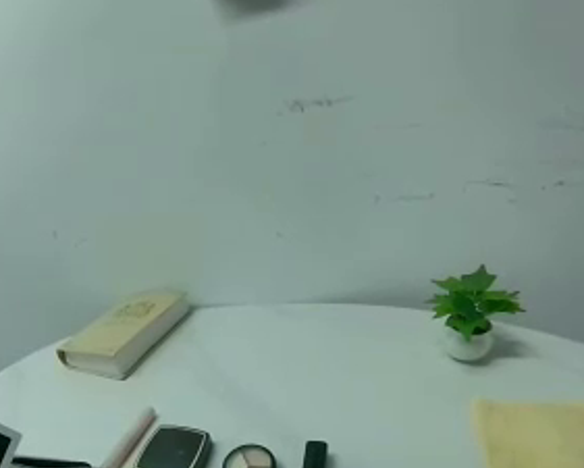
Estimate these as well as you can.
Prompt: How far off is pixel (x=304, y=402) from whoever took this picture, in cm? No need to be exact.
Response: 32 centimeters

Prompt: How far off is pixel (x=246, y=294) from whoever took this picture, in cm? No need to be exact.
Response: 58 centimeters

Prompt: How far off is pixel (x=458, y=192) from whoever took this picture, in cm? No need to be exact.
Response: 50 centimeters

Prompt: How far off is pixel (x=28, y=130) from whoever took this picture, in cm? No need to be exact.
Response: 54 centimeters

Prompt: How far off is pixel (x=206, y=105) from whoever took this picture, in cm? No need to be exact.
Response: 51 centimeters

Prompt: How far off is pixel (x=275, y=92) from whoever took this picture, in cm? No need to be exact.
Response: 49 centimeters

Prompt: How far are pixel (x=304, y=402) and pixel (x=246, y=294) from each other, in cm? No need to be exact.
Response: 29 centimeters

